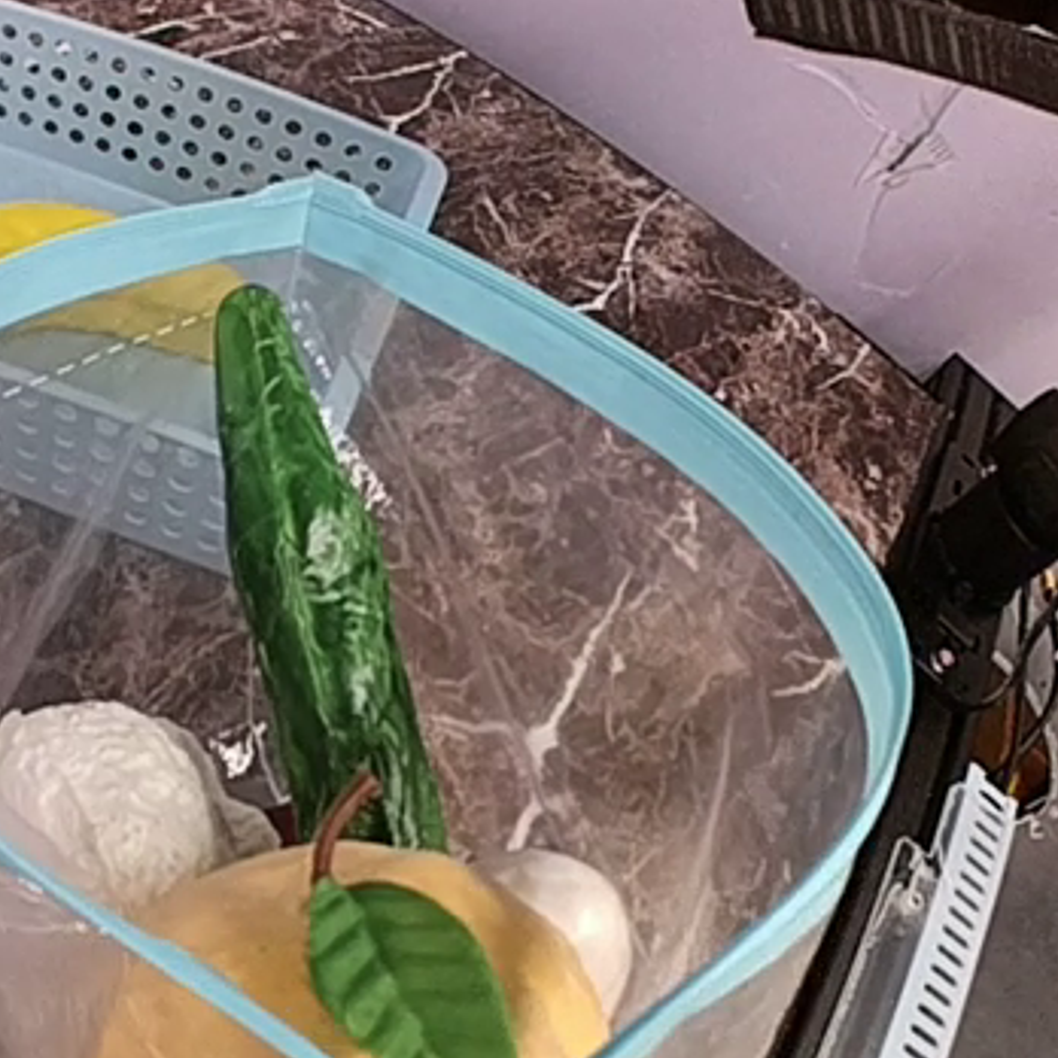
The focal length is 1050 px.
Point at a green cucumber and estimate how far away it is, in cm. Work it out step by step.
Location: (308, 570)
Endpoints: (239, 593), (381, 559)
Size in pixels = √((381 − 239)² + (593 − 559)²) = 146 px
Physical size ≈ 2.6 cm
Distance = focal length × physical size ÷ size in pixels = 1050 × 2.6 ÷ 146 = 18.7 cm
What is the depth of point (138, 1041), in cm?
9.4
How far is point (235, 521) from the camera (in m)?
0.188
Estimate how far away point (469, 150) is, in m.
0.585
